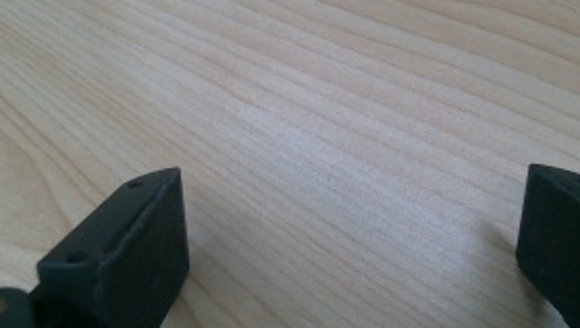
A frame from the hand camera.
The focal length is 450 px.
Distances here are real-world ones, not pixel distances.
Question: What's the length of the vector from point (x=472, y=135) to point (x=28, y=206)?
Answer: I get 11.5 cm.

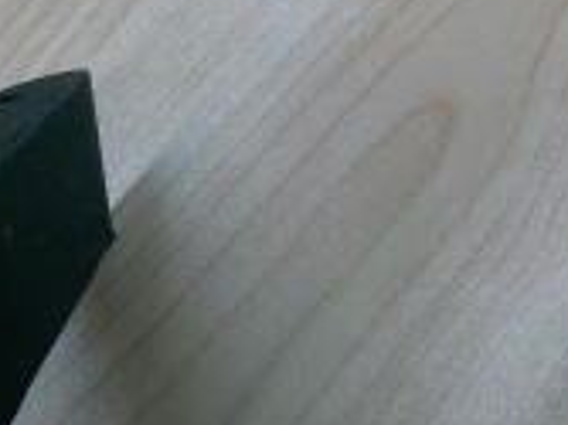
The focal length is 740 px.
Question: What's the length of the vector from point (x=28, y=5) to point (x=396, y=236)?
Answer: I get 6.9 cm.

